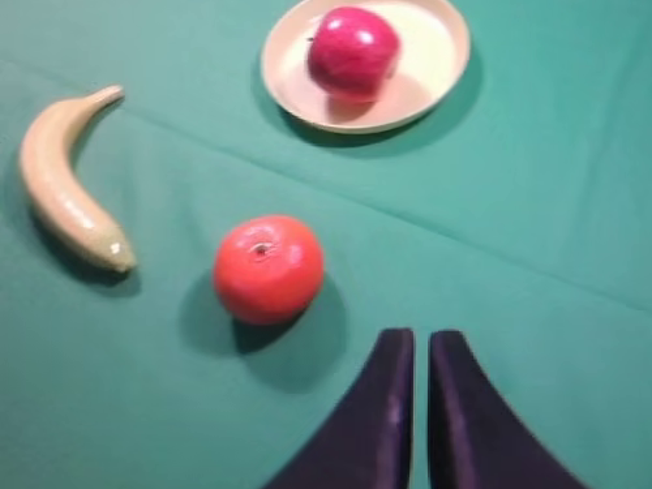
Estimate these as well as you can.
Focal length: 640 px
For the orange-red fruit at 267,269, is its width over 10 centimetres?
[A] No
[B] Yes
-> A
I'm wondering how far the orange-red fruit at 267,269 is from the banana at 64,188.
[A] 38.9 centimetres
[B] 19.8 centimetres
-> B
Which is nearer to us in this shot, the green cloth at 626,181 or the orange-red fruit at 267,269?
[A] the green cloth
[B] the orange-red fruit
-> B
